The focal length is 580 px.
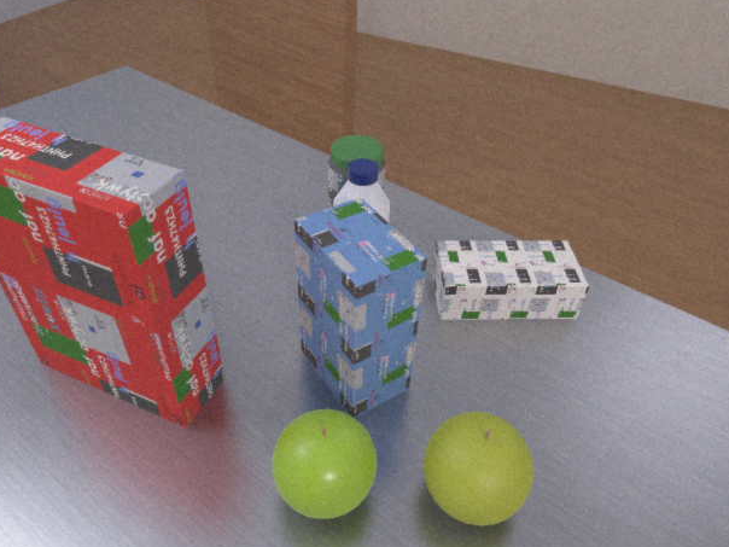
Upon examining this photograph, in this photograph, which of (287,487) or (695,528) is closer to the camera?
(287,487)

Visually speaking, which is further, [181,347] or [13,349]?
[13,349]

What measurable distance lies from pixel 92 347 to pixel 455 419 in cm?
30.4

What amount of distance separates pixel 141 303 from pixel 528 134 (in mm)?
2473

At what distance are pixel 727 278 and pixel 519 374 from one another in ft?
5.667

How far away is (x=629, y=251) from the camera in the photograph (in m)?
2.020

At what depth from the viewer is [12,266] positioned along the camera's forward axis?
460 mm

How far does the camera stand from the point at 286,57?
1750 mm

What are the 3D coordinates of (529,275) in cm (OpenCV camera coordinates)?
(17.1, 0.2, 60.4)

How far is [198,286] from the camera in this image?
0.462 meters

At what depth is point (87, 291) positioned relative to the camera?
0.435 metres

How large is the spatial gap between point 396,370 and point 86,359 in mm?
270

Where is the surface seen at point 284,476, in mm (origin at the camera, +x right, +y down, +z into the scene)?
(-58, 146, 422)

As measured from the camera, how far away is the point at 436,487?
0.429 meters

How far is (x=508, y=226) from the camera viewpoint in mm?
2105

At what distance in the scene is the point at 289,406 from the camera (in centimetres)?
53.2

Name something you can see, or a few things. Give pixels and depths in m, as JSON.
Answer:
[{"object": "box", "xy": [101, 267], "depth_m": 0.406}]

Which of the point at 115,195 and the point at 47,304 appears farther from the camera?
the point at 47,304
